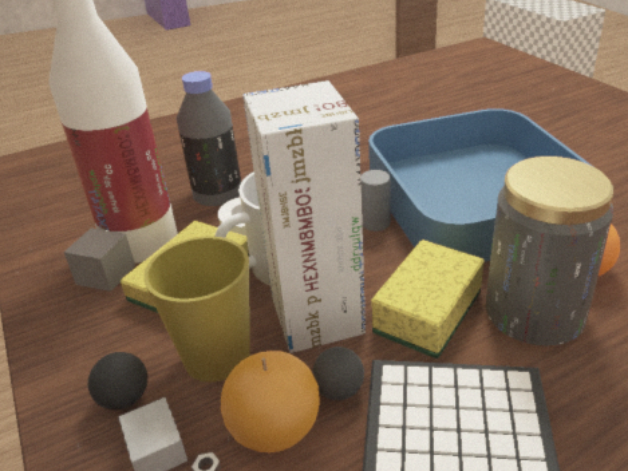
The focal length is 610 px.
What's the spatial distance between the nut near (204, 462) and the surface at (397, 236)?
30.4 cm
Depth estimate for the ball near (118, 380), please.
45.9 cm
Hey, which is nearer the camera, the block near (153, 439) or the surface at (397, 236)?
The block near (153, 439)
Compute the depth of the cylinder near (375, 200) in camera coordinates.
62.3 cm
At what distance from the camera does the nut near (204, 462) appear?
43.6 cm
